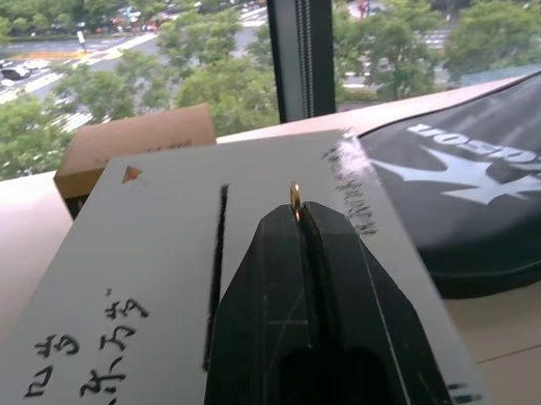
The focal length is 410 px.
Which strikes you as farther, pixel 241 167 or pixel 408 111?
pixel 408 111

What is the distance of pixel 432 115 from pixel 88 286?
44.1 cm

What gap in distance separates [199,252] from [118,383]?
4.5 centimetres

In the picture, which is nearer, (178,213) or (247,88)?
(178,213)

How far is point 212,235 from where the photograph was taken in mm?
134

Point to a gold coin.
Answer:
[294,197]

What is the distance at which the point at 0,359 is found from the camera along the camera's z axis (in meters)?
0.10

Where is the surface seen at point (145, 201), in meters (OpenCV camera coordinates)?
(-0.047, 0.000, 0.154)

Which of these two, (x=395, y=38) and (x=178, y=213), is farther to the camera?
(x=395, y=38)

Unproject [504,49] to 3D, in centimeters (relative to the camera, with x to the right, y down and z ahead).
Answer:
(61.0, -40.2, 106.7)

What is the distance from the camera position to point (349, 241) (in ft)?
0.25

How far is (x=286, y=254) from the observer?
0.239 feet

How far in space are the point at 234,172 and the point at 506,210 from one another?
25.6 cm

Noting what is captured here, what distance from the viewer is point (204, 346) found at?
0.337 feet

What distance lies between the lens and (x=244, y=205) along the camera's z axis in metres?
0.14

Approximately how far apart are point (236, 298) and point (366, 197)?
0.276ft

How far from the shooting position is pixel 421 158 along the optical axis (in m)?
0.40

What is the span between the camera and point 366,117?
0.53 metres
